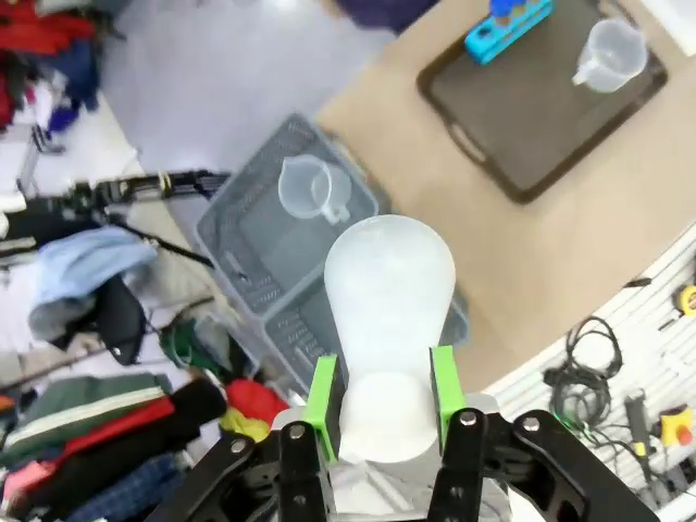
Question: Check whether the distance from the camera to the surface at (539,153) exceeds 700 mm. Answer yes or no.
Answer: No.

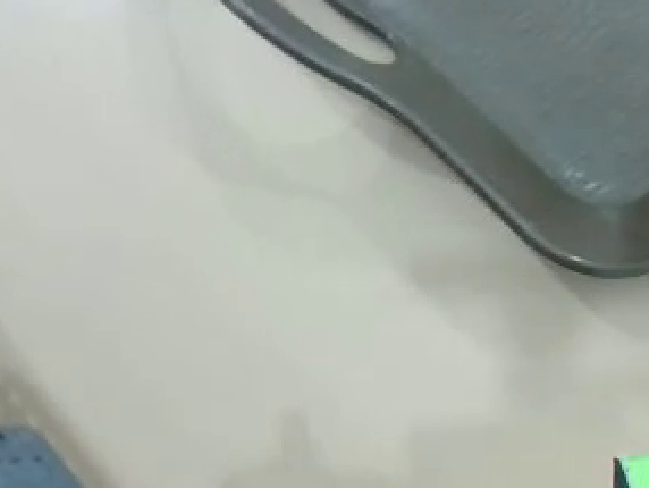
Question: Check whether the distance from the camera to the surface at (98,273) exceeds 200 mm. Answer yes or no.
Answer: Yes.

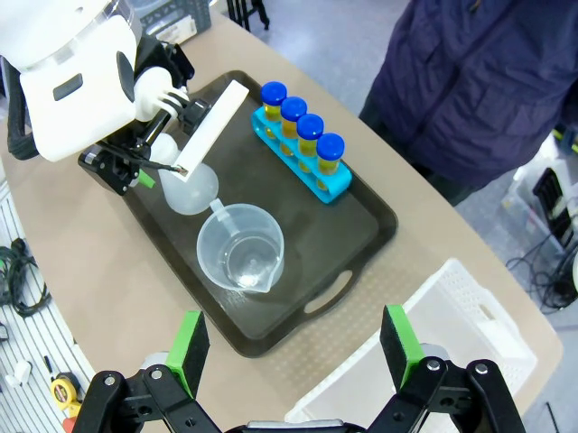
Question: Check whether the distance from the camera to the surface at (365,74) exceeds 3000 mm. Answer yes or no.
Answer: No.

